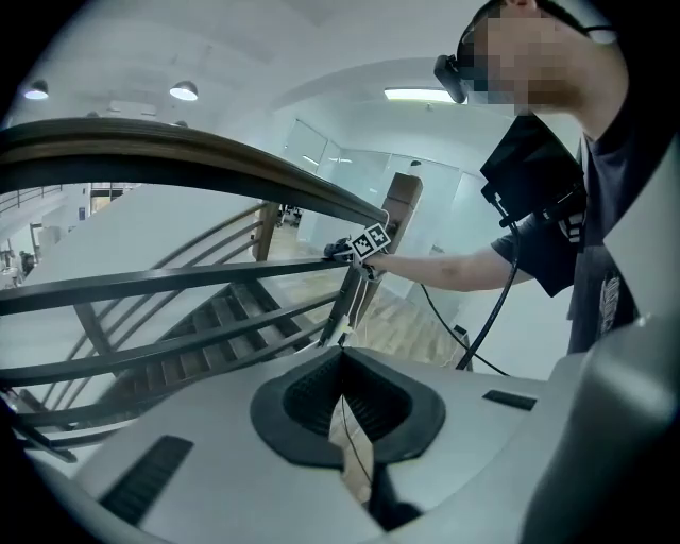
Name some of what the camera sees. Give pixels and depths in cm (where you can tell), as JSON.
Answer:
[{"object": "handrail", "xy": [213, 159], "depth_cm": 15.5}, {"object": "bare forearm", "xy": [446, 267]}]

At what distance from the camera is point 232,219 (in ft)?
4.491

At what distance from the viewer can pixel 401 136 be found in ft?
7.221

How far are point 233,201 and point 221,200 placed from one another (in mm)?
115

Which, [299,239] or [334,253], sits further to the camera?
[299,239]

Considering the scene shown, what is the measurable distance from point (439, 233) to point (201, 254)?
9.865 ft

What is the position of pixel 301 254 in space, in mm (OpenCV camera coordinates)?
(-720, -287, 2892)

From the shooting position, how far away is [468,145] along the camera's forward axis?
1648 mm

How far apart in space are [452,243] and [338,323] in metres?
2.233

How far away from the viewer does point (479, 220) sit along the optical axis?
1.822 metres

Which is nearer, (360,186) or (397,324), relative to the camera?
(397,324)

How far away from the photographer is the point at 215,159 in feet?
0.516

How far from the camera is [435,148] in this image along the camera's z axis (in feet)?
6.412

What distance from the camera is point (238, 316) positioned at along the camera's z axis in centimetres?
139.2

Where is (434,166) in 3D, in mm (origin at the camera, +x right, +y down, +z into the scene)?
(1459, -1623, 2044)

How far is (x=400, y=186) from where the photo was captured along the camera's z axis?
73.9 cm

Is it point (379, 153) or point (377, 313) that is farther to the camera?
point (379, 153)

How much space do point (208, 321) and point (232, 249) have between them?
0.775 metres
